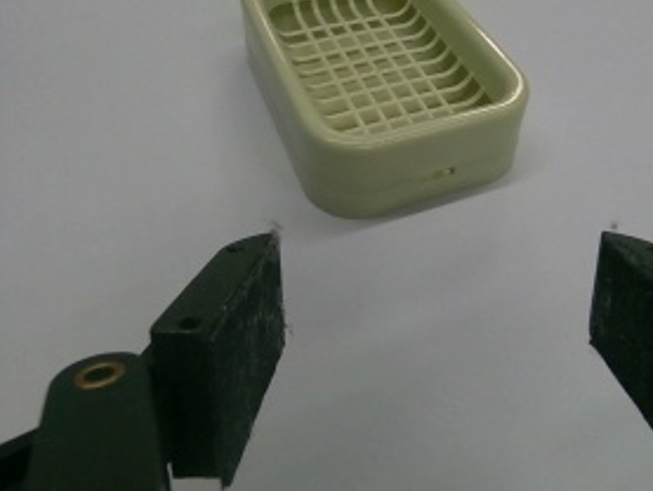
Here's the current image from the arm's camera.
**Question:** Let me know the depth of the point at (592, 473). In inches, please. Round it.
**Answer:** roughly 5 in

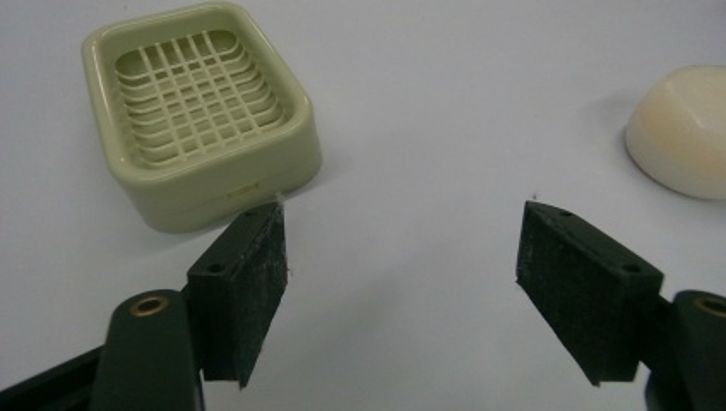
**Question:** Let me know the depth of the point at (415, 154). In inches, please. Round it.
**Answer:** roughly 7 in

